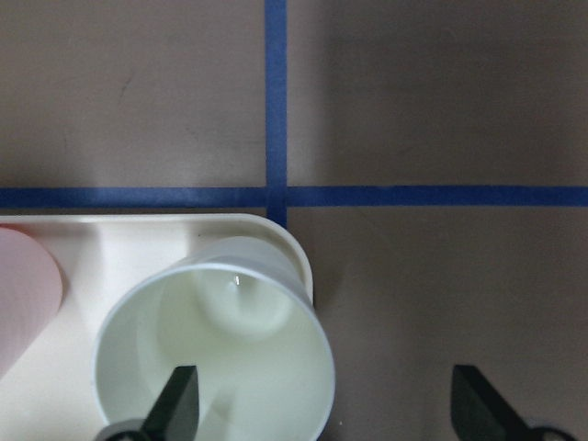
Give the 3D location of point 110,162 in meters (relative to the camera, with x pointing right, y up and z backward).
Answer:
(-0.087, 0.028, -0.200)

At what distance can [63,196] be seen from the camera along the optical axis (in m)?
0.203

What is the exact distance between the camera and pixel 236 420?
0.169 m

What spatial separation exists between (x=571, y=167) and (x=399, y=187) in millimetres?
83

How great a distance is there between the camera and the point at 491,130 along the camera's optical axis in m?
0.198

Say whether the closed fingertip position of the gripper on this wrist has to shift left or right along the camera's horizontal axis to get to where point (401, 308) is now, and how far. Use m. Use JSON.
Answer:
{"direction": "right", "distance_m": 0.041}

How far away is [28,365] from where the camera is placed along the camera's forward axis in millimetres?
220

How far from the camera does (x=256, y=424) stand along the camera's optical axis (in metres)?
0.165

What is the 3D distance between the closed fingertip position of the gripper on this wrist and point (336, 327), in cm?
5.9

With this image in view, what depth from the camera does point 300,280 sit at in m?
0.198

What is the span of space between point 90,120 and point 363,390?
19.0cm

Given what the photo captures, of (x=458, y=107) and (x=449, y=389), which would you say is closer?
(x=458, y=107)

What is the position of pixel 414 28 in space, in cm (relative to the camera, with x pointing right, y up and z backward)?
(5.3, 8.6, -18.9)

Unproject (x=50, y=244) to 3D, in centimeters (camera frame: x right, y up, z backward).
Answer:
(-11.8, -1.1, -20.4)

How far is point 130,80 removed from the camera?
19.2 cm

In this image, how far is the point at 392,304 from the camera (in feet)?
0.708

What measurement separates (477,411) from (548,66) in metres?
0.155

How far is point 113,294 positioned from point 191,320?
0.041 m

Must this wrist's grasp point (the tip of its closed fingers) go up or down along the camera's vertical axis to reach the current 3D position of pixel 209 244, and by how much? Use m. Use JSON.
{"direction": "up", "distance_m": 0.047}

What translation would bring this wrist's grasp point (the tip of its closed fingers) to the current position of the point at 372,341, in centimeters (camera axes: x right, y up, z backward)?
(2.7, -0.4, -6.0)

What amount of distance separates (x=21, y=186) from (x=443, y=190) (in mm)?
201

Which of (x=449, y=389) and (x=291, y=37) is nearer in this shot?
(x=291, y=37)

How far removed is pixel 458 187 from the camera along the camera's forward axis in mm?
204

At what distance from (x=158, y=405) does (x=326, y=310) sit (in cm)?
11.2
